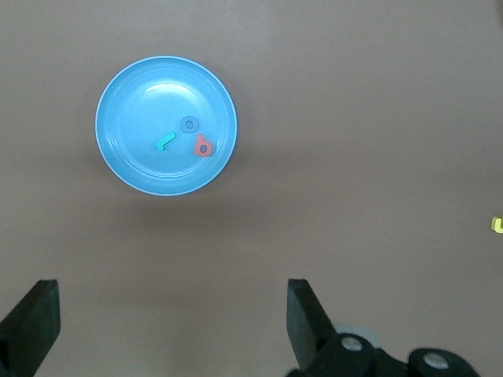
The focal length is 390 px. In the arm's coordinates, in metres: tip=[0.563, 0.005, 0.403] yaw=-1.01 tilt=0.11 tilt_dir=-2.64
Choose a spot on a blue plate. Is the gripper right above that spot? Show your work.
Blue plate: at (166, 112)
Spot straight below the gripper: (193, 129)
Gap right in the picture ≈ -0.038 m
Gap up in the picture ≈ 0.025 m
Picture right, in the arm's axes = (cos(yaw), sin(yaw)) = (cos(-1.01), sin(-1.01)) = (0.532, -0.847)
Picture up, in the arm's axes = (-sin(yaw), cos(yaw)) = (0.847, 0.532)
Move = gap right × picture right + gap up × picture up = -0.038 × (0.532, -0.847) + 0.025 × (0.847, 0.532) = (0.001, 0.045) m
Goal = tip + move = (0.563, 0.005) + (0.001, 0.045) = (0.564, 0.050) m
Distance to move = √(0.001² + 0.045²) = 0.045 m
Lined up (within 0.02 m)? 0.045 ≥ 0.02, so no
